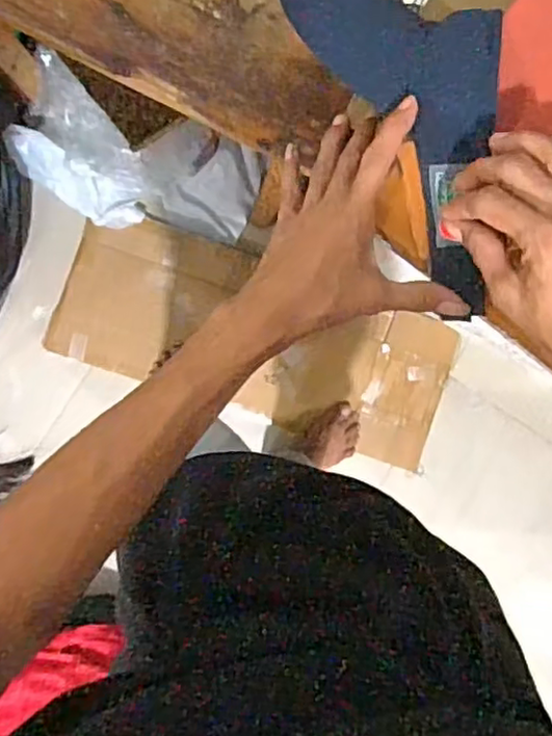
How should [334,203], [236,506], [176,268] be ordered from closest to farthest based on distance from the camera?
[334,203], [236,506], [176,268]

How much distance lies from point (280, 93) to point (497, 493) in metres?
1.029

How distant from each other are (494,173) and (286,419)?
0.981 meters

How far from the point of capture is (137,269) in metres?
1.271

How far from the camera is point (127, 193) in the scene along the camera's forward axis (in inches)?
49.94

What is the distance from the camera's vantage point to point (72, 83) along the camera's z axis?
105.3cm

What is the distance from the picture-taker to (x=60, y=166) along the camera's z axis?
1.226 m

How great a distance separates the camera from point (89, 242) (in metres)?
1.264

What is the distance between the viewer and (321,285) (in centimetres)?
41.3

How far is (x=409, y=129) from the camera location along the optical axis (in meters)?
0.411

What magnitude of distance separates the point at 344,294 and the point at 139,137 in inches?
30.62

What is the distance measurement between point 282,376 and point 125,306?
0.328 metres

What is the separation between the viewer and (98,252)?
1.262 meters

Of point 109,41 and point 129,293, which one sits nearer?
point 109,41

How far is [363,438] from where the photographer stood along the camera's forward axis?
1.368 meters

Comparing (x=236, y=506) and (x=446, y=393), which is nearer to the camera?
(x=236, y=506)

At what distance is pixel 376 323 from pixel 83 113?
0.661m

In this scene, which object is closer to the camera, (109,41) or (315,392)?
(109,41)

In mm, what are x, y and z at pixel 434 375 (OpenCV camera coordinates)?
(316, 9, 1361)

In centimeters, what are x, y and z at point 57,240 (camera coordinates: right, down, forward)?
(-43.0, -25.7, 133.0)

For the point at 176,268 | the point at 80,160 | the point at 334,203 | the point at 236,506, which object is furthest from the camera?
the point at 176,268

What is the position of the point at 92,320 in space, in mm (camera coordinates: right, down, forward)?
(-346, -96, 1290)

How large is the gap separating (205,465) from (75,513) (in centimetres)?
20.3
